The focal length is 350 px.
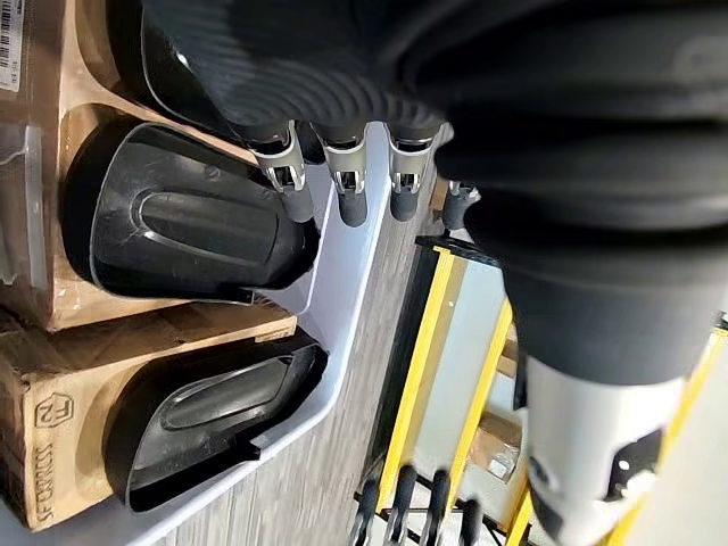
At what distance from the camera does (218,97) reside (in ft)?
0.291

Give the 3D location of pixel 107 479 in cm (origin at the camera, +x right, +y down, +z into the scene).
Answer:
(-26.0, 18.3, 35.0)

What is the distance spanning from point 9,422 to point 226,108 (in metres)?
0.365

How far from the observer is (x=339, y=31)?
6.2cm

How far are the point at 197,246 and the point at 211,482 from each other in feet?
0.873

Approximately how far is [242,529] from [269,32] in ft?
4.345

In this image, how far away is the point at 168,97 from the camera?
29.6 centimetres

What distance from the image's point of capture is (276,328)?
49.3 centimetres

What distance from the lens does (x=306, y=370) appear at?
521 mm

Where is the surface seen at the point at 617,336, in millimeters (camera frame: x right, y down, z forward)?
(39, 7, 57)

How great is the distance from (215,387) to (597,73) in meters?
0.425

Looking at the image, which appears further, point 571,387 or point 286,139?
point 286,139

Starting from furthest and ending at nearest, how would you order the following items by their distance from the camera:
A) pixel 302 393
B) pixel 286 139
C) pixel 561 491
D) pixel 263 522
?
1. pixel 263 522
2. pixel 302 393
3. pixel 286 139
4. pixel 561 491

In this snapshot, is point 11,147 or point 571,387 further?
point 11,147

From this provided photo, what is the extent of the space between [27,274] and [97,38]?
203 mm

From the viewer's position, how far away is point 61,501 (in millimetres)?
321

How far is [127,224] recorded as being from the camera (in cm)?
31.8

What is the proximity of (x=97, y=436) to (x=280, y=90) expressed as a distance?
0.390m

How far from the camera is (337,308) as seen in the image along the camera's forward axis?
22.65 inches

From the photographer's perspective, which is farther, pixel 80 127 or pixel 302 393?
pixel 302 393

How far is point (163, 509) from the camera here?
14.25 inches

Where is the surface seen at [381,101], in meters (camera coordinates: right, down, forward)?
(0.002, -0.043, 0.080)

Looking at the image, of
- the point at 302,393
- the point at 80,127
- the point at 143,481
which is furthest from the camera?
the point at 302,393
